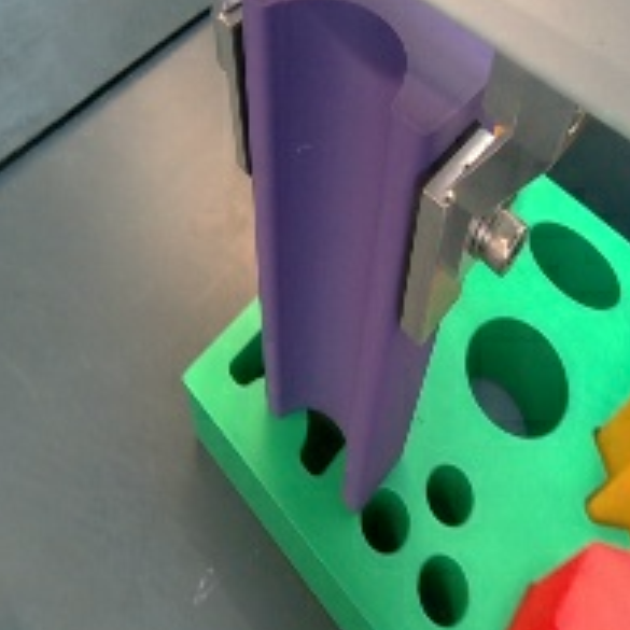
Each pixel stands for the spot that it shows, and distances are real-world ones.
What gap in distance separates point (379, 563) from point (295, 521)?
3.8cm

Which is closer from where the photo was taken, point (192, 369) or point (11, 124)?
point (192, 369)

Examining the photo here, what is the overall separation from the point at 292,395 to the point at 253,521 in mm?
72

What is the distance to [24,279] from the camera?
322mm

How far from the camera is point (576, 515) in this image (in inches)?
8.88

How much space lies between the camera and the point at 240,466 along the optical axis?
0.789 feet

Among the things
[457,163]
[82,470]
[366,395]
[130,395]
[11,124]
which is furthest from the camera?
[11,124]

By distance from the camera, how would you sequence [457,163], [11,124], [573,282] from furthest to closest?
1. [11,124]
2. [573,282]
3. [457,163]

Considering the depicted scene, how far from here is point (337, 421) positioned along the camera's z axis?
0.22 metres

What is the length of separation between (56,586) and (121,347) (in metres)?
0.10

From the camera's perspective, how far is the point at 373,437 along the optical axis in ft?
0.60

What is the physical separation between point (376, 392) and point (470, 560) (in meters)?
0.09

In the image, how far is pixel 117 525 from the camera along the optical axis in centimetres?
26.1

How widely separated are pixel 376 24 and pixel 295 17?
20mm

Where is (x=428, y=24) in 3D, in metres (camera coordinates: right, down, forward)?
(0.027, -0.052, 0.120)

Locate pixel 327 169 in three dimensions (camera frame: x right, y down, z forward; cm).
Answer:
(0.4, -3.2, 14.8)

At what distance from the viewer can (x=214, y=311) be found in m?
0.32

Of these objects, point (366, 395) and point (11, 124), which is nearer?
point (366, 395)

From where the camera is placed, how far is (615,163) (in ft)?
1.15

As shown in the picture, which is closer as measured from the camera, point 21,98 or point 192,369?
point 192,369

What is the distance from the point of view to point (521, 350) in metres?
0.28

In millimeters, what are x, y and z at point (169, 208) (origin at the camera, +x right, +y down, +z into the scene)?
(-102, -56, 355)

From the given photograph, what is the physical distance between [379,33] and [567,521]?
186 millimetres
